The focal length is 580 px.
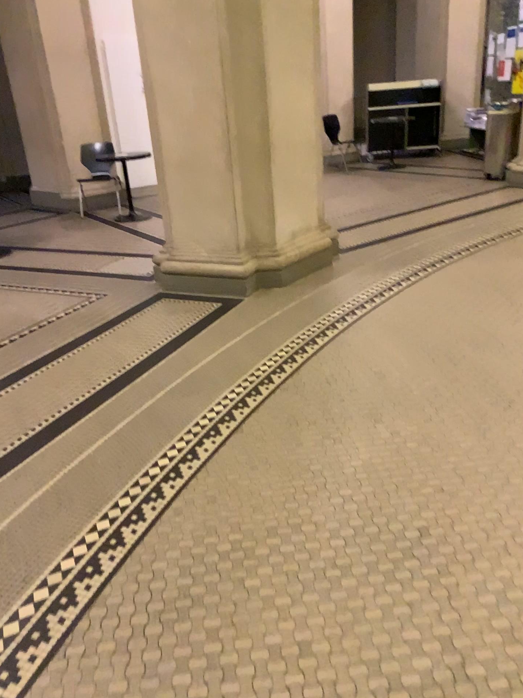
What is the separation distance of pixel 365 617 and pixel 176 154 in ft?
10.4

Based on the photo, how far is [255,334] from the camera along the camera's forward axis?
3.31 meters

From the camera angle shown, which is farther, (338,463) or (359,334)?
(359,334)

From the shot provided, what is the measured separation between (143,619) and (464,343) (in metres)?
2.14

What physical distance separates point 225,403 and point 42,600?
1.18 m

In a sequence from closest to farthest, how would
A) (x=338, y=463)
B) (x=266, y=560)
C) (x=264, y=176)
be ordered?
(x=266, y=560)
(x=338, y=463)
(x=264, y=176)

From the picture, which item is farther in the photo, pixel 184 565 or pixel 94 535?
pixel 94 535

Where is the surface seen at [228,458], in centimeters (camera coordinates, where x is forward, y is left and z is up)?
(227, 13, -43)

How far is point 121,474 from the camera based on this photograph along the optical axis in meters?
2.21

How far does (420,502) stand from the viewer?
6.38ft

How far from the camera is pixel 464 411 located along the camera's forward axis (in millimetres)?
2434

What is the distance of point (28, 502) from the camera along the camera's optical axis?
2098 mm

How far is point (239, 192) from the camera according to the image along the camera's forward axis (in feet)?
13.0

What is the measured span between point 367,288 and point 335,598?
259cm

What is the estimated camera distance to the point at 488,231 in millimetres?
4984

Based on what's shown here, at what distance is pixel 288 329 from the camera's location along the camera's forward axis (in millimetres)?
3341

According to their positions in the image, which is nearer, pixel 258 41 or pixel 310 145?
pixel 258 41

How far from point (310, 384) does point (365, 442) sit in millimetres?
531

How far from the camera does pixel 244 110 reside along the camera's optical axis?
3797mm

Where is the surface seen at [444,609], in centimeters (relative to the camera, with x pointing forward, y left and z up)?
(156, -49, -69)

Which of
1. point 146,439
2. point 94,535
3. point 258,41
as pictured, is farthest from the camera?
point 258,41

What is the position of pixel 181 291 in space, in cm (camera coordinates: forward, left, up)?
(410, 56, 41)

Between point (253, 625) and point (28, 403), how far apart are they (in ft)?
5.61
